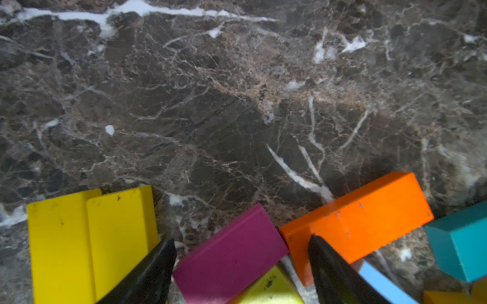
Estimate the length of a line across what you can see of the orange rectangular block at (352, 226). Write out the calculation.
Real span ~ 8.6 cm
Opposite edges: (292, 256), (422, 193)
Apparent span = sqrt((422 - 292)**2 + (256 - 193)**2) = 144 px
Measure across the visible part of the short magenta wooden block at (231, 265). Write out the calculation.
Real span ~ 3.3 cm
Opposite edges: (211, 237), (247, 286)
Apparent span = sqrt((247 - 211)**2 + (286 - 237)**2) = 61 px
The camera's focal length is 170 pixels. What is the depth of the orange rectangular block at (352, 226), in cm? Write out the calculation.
Distance from the camera = focal length * real span / apparent span = 170 * 8.6 / 144 = 10.2 cm
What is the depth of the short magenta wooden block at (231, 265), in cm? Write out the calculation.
Distance from the camera = focal length * real span / apparent span = 170 * 3.3 / 61 = 9.2 cm
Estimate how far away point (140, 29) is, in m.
0.12
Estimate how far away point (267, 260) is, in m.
0.10
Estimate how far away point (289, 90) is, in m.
0.12
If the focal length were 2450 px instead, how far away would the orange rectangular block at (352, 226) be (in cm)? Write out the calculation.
Distance from the camera = focal length * real span / apparent span = 2450 * 8.6 / 144 = 146.3 cm
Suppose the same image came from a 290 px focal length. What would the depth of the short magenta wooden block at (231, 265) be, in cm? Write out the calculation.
Distance from the camera = focal length * real span / apparent span = 290 * 3.3 / 61 = 15.7 cm
